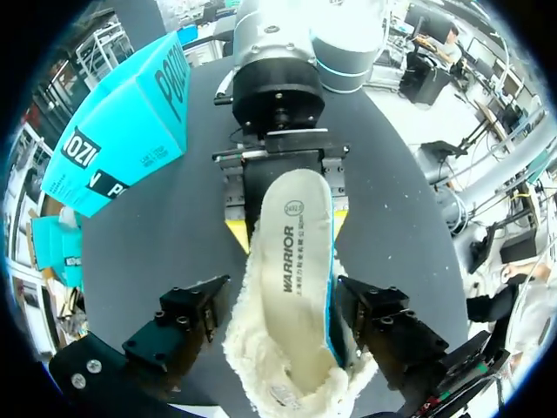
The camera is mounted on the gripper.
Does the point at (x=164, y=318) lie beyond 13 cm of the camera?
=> no
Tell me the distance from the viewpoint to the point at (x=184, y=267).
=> 19.3 cm
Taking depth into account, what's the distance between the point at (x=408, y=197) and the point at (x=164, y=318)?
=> 28.4 cm
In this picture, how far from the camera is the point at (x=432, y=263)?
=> 18.2 cm
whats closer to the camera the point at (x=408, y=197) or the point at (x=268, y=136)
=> the point at (x=268, y=136)
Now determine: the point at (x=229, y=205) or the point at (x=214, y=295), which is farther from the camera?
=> the point at (x=229, y=205)
